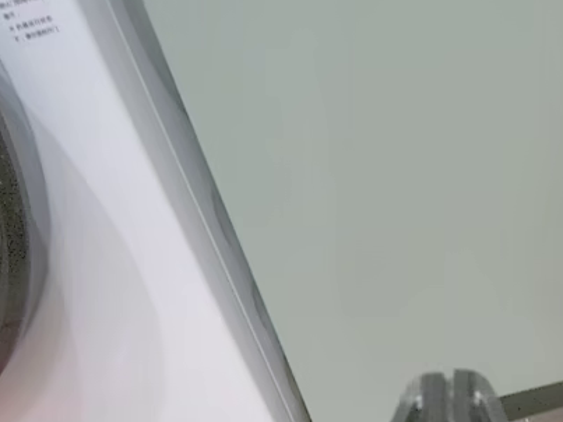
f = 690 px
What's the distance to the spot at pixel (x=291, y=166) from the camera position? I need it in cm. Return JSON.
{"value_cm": 55.9}

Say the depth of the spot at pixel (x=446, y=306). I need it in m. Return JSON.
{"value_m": 0.602}

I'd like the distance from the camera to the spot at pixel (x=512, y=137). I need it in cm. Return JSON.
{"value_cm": 53.8}

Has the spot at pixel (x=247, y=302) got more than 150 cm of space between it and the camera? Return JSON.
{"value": false}

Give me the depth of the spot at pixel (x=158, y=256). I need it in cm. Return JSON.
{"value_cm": 58.0}

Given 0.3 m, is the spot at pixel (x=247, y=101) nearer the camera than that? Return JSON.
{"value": false}

